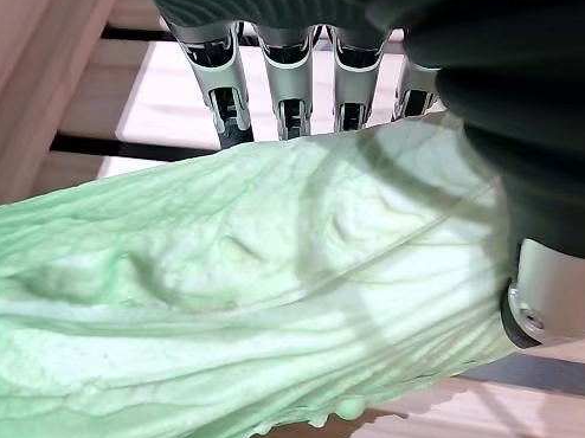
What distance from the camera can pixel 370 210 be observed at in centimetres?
10.7

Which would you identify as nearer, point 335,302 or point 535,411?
point 335,302

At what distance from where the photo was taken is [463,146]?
10.7 centimetres

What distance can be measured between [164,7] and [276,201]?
0.186 feet

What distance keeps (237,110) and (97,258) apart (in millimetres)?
67

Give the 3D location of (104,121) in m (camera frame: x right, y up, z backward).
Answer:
(-0.108, 0.056, -0.225)

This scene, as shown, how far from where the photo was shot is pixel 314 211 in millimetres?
111

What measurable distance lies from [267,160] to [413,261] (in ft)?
0.190

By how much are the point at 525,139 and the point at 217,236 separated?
86mm

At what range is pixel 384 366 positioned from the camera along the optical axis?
0.334 ft

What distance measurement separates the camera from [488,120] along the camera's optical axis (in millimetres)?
60

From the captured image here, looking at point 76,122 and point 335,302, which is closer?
point 335,302

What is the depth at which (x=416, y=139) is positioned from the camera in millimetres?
111

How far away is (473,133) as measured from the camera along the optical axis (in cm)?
6.8

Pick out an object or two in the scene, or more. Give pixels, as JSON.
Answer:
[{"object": "pale green leaves", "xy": [236, 303]}]

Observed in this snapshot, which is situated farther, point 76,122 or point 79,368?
point 76,122

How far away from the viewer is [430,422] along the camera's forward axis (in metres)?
0.143

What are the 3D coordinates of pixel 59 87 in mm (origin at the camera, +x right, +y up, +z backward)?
(-133, 76, -226)
